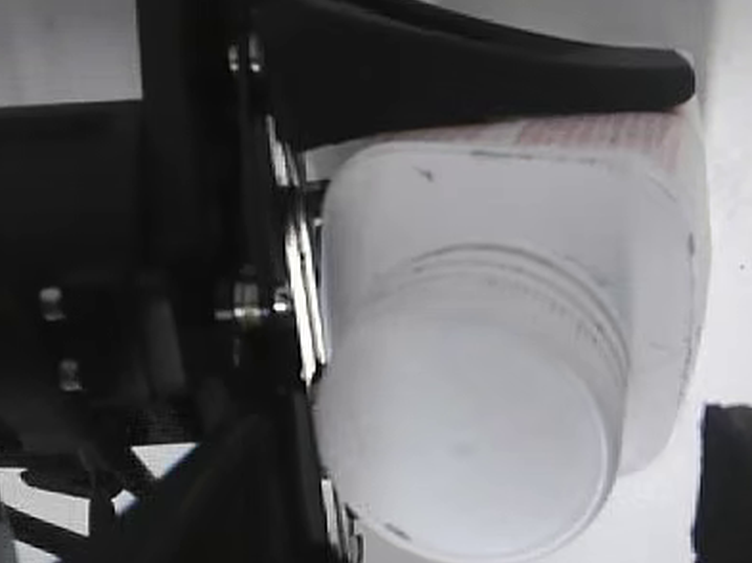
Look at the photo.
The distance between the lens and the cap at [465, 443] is 11 cm.
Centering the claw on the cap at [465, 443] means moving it 0 cm to the left and 1 cm up.
